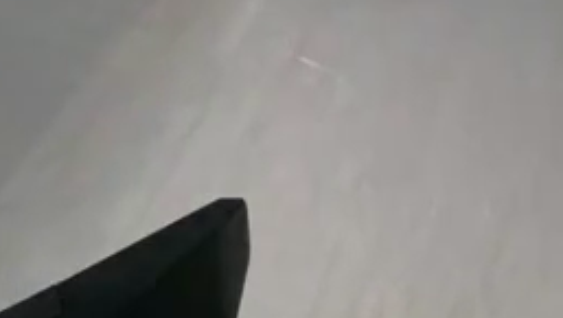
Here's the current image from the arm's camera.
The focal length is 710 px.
In camera coordinates, the spot at (434, 288) has a depth of 38.4 cm.
In camera coordinates, the spot at (485, 163) has a depth of 42.0 cm.
The distance between the lens and the spot at (452, 213) is 40.4 cm.
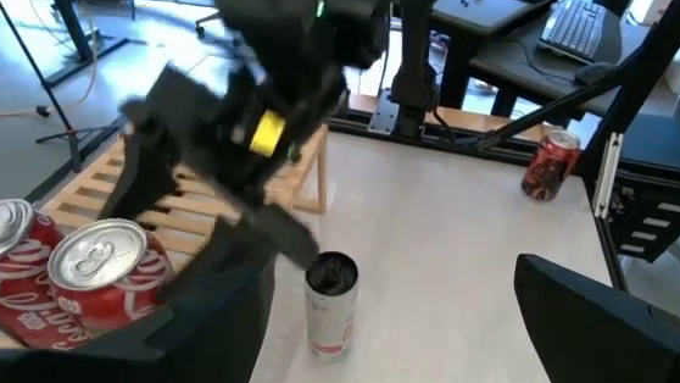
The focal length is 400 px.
In camera coordinates, the spot at (412, 79) has a depth of 70.5 cm.
In camera coordinates, the spot at (152, 11) has a depth of 323.7 cm.
The distance between the lens and the spot at (179, 371) is 6.2 cm.
